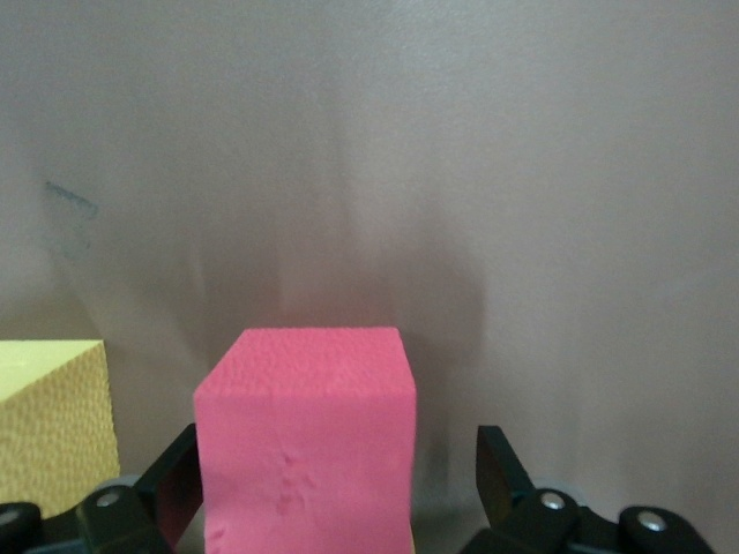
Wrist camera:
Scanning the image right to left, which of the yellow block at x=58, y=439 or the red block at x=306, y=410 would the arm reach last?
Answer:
the yellow block
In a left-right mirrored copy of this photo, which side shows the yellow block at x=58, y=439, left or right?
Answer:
right
